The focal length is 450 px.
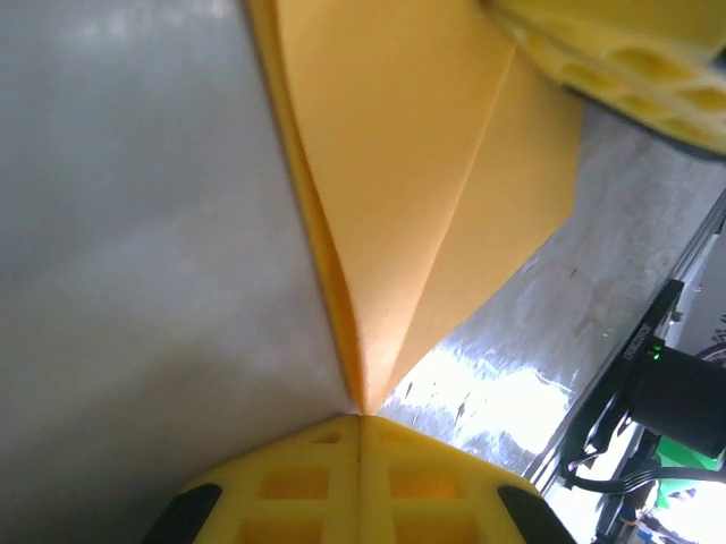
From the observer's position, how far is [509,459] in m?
0.196

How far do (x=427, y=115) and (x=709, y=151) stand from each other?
0.063 meters

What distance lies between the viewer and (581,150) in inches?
5.25

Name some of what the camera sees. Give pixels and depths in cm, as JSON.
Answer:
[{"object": "orange paper", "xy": [397, 170], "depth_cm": 7.5}]

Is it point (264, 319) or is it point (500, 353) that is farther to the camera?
point (500, 353)

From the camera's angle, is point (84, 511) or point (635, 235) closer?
point (84, 511)

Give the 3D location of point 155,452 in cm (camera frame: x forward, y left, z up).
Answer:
(6.1, 2.7, -2.4)

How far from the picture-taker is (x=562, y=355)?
199 millimetres

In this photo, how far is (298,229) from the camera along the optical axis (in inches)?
2.58

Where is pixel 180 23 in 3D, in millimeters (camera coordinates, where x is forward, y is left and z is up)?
(45, 18, 26)

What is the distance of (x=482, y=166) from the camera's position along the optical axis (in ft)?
0.310

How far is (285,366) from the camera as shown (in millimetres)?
73

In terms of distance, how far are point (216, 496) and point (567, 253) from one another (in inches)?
5.50

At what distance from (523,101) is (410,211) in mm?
41

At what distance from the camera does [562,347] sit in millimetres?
194

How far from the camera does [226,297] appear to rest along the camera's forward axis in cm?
6.1

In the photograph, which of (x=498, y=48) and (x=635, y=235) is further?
(x=635, y=235)
